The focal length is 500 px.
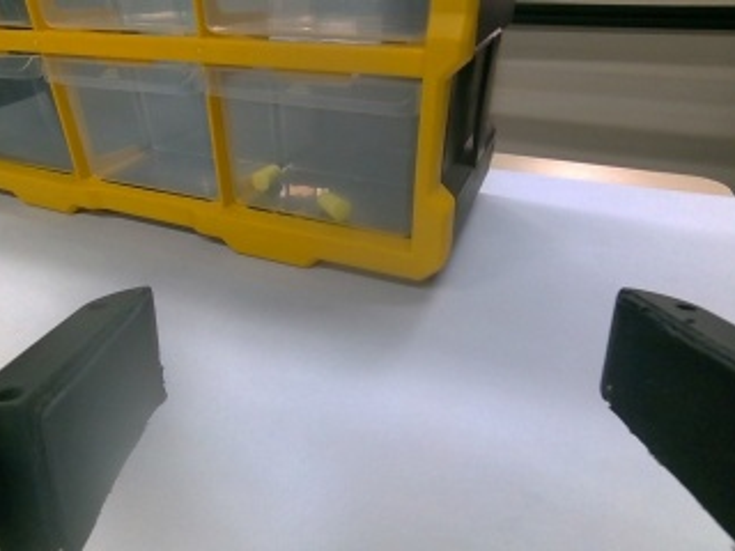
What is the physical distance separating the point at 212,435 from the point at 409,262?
12.7 centimetres

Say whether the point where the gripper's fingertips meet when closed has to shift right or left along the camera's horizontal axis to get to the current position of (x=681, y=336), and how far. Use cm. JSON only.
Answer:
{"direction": "right", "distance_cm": 4.8}

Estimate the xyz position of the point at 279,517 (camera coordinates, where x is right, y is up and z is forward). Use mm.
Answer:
(-29, -78, 159)

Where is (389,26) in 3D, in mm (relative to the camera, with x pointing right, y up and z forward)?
(9, 107, 215)

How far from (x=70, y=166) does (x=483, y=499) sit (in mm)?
335

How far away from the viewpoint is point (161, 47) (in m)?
0.254

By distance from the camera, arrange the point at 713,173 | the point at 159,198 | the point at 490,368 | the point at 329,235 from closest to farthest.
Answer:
1. the point at 490,368
2. the point at 329,235
3. the point at 159,198
4. the point at 713,173

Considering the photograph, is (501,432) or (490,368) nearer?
(501,432)

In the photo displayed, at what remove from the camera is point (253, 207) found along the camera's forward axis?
294mm

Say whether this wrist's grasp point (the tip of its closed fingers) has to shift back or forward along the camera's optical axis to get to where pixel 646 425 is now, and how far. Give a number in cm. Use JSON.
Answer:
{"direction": "back", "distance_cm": 2.3}

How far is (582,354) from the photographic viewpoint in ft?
0.743

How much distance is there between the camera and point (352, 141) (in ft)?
0.822

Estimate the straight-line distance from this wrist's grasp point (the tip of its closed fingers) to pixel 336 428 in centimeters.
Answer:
9.3

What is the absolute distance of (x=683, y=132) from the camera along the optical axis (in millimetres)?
1318

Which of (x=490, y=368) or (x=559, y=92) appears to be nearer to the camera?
(x=490, y=368)

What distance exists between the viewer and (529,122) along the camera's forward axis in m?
1.435

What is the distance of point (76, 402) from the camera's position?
65 mm

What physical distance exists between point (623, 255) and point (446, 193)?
0.128 meters

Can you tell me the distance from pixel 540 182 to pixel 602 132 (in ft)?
3.778

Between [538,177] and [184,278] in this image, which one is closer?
[184,278]

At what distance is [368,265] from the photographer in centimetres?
26.7

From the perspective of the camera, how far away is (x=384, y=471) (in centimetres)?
17.4

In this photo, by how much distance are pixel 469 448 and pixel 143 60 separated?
25.3cm

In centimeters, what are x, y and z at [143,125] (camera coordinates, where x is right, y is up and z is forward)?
(-13.8, 9.3, 29.7)

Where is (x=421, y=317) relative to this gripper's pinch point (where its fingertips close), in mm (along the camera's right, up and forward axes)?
(25, -14, 135)

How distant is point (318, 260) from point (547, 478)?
15.8 centimetres

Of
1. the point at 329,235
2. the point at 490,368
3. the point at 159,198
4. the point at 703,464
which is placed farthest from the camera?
the point at 159,198
